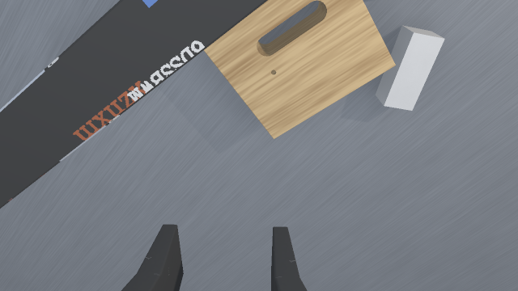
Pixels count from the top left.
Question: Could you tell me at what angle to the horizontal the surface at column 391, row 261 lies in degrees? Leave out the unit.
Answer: 0

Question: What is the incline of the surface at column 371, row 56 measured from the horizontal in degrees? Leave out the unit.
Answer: 0

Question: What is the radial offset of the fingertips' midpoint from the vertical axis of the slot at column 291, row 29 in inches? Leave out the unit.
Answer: 1.7

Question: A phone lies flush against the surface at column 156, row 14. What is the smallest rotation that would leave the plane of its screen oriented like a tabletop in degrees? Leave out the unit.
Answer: 0

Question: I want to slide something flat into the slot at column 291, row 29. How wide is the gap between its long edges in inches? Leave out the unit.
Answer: 0.6

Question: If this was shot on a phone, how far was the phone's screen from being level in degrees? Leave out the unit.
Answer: 31

